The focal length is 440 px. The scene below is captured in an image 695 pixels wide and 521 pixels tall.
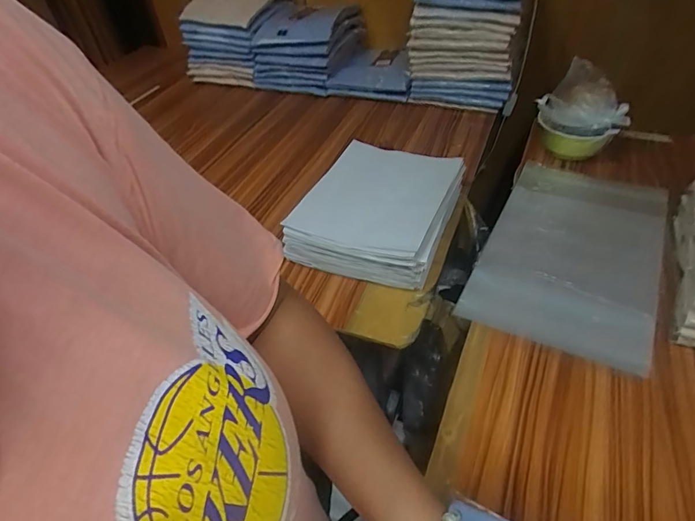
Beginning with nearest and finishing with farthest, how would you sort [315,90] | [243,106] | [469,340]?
1. [469,340]
2. [315,90]
3. [243,106]

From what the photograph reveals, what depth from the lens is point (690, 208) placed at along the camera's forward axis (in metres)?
0.632

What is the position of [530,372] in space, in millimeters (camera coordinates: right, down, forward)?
(212, 130, 515)

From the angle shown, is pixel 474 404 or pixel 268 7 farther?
pixel 268 7

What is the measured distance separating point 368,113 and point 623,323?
2.510 ft

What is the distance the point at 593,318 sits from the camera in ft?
1.845

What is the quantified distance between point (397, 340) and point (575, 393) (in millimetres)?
210

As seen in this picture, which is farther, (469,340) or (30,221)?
(469,340)

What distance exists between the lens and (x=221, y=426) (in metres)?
0.160

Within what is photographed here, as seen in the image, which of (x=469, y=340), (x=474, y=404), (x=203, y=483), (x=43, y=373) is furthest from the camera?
(x=469, y=340)

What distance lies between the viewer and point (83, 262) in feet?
0.476

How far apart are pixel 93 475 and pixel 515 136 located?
121.1 centimetres

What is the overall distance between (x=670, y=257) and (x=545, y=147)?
1.022 ft

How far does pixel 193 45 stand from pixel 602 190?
43.18 inches

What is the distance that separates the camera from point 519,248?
0.646m

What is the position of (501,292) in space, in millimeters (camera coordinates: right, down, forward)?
(212, 44, 611)

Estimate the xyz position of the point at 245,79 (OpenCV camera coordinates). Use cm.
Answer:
(-28.4, -50.5, 124.1)

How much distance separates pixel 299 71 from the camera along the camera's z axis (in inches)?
44.83

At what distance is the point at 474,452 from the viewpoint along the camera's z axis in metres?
0.470

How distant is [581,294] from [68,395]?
23.51 inches

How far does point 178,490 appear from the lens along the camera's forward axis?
143mm

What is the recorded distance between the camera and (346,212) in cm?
71.5

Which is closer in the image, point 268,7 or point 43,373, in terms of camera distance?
point 43,373
